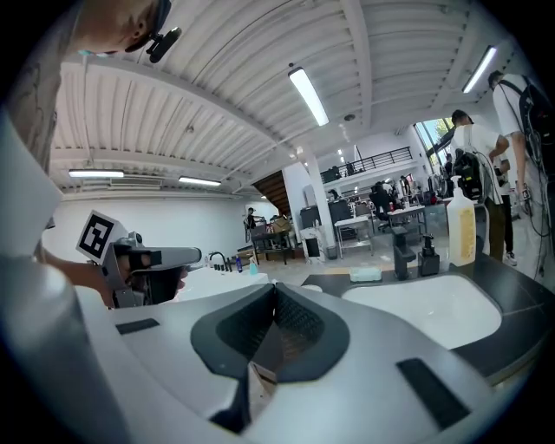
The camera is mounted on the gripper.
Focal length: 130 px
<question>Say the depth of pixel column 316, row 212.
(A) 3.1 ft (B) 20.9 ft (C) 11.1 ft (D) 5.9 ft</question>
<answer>(C) 11.1 ft</answer>
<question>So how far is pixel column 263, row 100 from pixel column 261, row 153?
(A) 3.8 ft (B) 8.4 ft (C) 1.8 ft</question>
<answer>(A) 3.8 ft</answer>
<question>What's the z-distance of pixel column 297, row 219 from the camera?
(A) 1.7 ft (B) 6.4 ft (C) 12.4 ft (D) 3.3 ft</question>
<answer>(C) 12.4 ft</answer>
